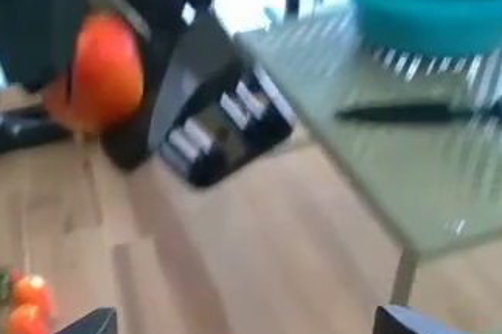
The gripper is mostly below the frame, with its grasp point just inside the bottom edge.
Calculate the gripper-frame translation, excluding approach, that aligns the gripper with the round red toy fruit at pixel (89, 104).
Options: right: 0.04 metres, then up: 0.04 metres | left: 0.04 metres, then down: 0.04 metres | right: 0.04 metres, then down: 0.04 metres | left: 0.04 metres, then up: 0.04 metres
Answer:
left: 0.04 metres, then up: 0.04 metres
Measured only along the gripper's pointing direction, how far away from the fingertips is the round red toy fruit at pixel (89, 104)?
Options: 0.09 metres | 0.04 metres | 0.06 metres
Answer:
0.04 metres
